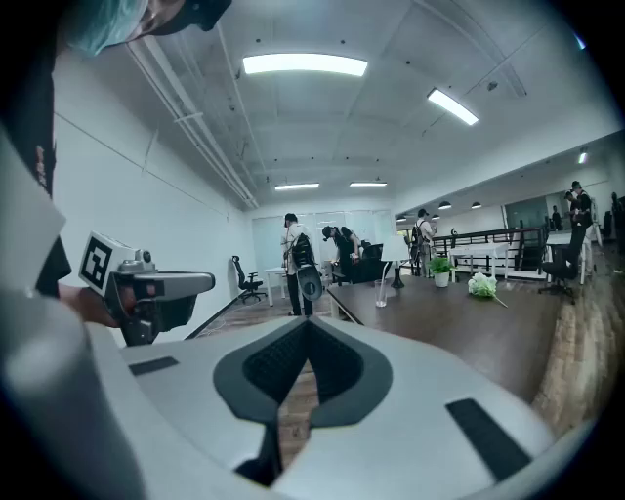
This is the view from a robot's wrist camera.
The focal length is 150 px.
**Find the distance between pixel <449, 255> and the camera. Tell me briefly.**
Maybe 240 cm.

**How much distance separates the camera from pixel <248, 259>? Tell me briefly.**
About 454 cm from the camera.

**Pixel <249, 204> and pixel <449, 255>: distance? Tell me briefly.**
Straight line: 556 cm.

